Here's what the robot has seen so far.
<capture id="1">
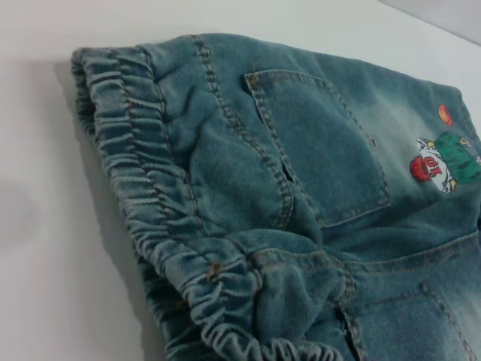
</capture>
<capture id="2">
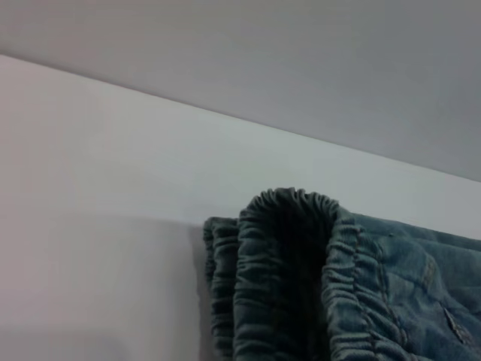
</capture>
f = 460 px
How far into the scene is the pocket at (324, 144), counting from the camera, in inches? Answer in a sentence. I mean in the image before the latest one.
The range from the camera to the pocket at (324, 144) is 13.5 inches.
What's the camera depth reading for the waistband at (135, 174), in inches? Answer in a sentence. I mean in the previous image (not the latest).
The waistband at (135, 174) appears at a camera distance of 9.1 inches.
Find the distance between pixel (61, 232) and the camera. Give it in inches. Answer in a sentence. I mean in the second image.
The camera is separated from pixel (61, 232) by 9.1 inches.
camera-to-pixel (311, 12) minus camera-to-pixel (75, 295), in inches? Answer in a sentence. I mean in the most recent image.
Pixel (311, 12) is farther from the camera than pixel (75, 295) by 3.6 inches.
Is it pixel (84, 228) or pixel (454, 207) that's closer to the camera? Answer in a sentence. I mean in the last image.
Checking pixel (84, 228) against pixel (454, 207), the one with less depth is pixel (84, 228).
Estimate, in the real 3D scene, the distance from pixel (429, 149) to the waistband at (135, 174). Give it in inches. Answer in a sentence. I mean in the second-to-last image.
In the real scene, pixel (429, 149) and the waistband at (135, 174) are separated by 13.4 inches, point to point.
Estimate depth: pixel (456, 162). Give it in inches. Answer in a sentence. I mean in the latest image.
The estimated depth of pixel (456, 162) from the camera is 19.3 inches.
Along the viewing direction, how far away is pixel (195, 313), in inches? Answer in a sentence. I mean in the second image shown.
The distance between the camera and pixel (195, 313) comes out to 9.6 inches.
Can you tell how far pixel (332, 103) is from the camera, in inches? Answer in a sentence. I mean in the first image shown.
The photo places pixel (332, 103) at a depth of 14.7 inches.
